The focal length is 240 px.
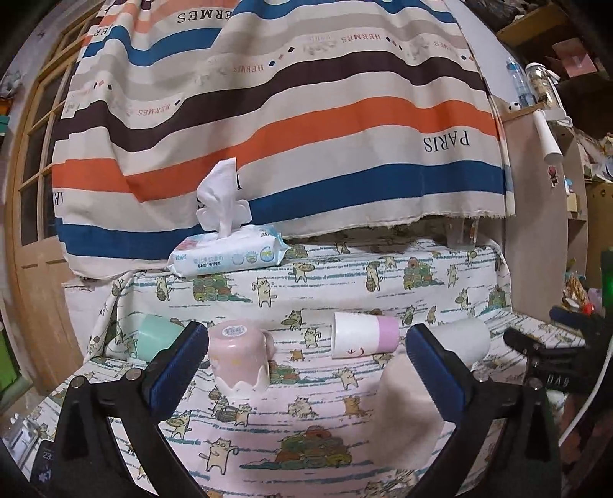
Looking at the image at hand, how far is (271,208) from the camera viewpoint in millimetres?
467

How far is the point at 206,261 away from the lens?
376 mm

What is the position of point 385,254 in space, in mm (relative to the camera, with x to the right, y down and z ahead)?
(163, -3, 463)

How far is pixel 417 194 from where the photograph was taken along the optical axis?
40.8cm

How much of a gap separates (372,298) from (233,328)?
0.251m

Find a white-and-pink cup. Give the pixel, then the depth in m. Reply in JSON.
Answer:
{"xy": [364, 335], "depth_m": 0.343}

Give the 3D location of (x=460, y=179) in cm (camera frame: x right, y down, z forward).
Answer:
(32.1, -15.9, 39.3)

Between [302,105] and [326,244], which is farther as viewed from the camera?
[326,244]

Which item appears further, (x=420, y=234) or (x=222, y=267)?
(x=420, y=234)

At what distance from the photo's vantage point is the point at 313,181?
443 mm

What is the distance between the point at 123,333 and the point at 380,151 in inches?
23.83

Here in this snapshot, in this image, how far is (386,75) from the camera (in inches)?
13.84

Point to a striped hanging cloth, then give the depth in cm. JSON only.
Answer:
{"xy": [268, 115], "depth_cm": 40.9}

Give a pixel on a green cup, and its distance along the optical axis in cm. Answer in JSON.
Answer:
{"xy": [155, 339], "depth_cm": 32.6}

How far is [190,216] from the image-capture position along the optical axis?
446 mm

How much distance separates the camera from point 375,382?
295 millimetres

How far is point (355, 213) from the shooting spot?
0.452 metres

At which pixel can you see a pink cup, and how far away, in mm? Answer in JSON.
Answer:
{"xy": [240, 360], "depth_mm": 265}

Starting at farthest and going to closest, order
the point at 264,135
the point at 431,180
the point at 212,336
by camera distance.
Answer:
the point at 431,180, the point at 264,135, the point at 212,336

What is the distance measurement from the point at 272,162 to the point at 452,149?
0.381 metres

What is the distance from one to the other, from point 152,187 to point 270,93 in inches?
12.05
